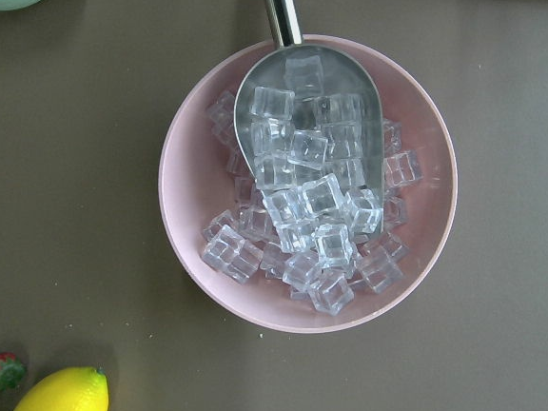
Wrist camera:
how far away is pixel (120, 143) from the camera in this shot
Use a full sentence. The distance from the camera to pixel (120, 143) is 39.9 cm.
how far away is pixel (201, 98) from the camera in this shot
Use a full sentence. The distance from the camera to pixel (201, 98) is 30.7 cm.
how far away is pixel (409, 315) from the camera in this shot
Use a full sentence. The distance from the camera to pixel (409, 315) is 38.5 cm.
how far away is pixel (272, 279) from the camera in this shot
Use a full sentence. The distance from the camera to pixel (272, 279) is 34.7 cm.
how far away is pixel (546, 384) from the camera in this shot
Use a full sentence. The distance from the camera to pixel (546, 384) is 38.0 cm.
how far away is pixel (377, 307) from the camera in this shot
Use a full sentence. The distance from the camera to pixel (377, 307) is 29.6 cm.
